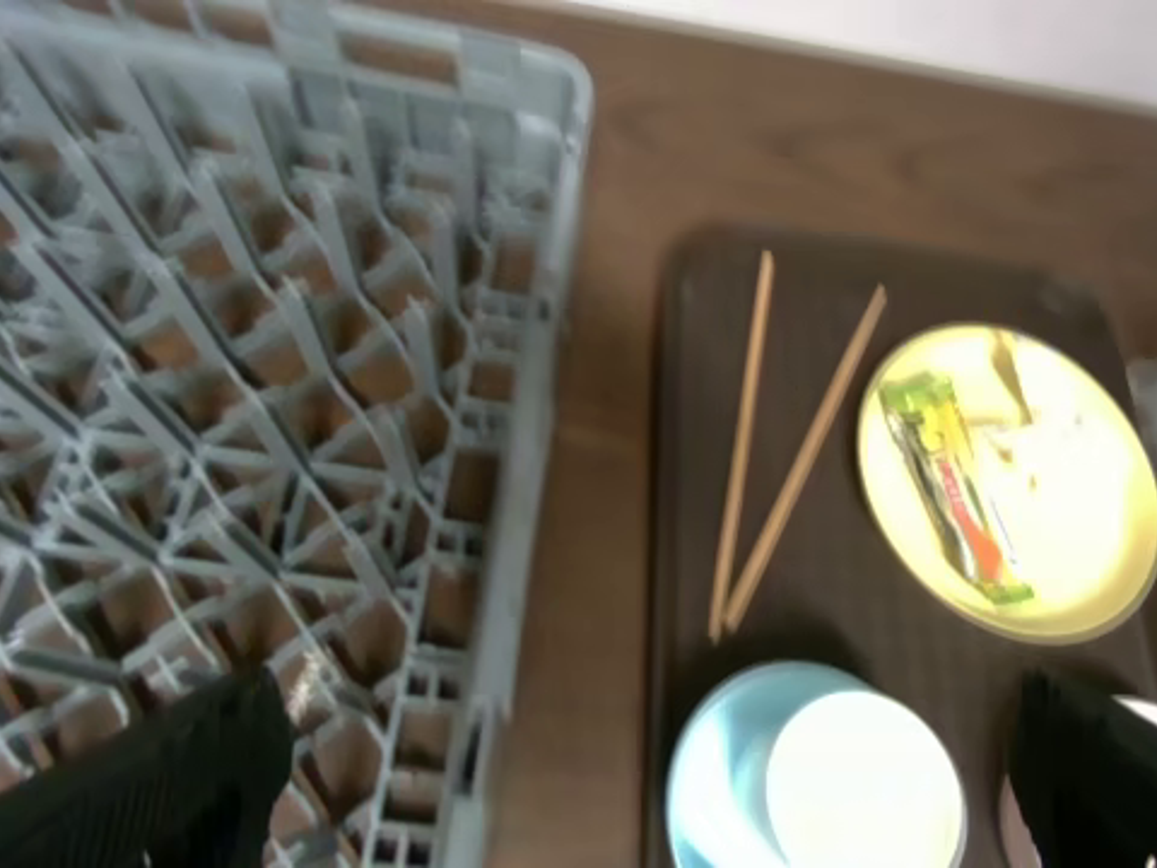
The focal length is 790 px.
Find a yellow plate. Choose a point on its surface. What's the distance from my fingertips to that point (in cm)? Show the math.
Where the fingertips would meet: at (634, 712), depth ~ 9.5 cm
Yellow plate: at (1066, 481), depth ~ 46.7 cm
Ahead = object depth - fingertip depth = 46.7 - 9.5 = 37.2 cm
Right of the fingertips ~ 25.5 cm
Down from the fingertips ~ -0.6 cm
Straight-line distance = sqrt(ahead**2 + right**2 + down**2) = sqrt(37.2**2 + 25.5**2 + (-0.6)**2) = 45.1 cm
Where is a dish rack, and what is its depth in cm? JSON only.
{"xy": [220, 203], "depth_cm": 40.5}
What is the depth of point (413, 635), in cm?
36.1
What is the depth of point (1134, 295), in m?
0.54
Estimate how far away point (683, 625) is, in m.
0.40
